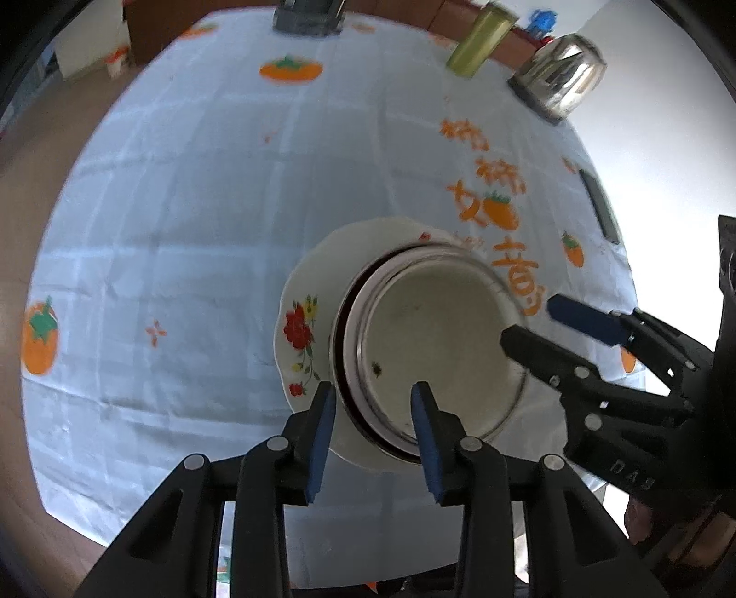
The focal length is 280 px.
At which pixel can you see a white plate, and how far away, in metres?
(298, 285), 0.173 metres

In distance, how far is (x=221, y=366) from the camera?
0.188 m

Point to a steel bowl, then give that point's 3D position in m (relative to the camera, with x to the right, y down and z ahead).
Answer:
[437, 331], at (0.042, 0.009, 0.175)

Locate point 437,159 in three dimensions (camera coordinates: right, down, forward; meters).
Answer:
(0.077, -0.182, 0.285)

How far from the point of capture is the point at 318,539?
0.177 m

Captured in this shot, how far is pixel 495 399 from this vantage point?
15.1cm

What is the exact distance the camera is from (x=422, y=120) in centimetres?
29.6

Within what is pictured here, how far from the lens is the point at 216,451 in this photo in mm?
173

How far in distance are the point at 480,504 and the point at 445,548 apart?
23.8 cm

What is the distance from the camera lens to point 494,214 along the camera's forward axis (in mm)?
290

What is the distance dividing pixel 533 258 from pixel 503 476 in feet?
1.002

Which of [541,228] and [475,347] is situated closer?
[475,347]

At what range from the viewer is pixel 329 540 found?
0.588 feet

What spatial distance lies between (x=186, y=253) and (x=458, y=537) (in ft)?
1.186

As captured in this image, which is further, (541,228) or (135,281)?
(541,228)

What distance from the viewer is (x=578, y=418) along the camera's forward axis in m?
0.079

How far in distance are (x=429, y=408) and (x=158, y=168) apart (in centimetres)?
31.7

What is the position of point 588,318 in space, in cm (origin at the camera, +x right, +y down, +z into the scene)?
(13.0, 0.1, 13.3)

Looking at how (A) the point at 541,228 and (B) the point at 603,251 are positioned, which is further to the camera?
(B) the point at 603,251

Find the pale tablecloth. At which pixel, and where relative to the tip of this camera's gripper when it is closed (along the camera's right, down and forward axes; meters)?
[184,230], offset (-0.161, -0.109, 0.066)
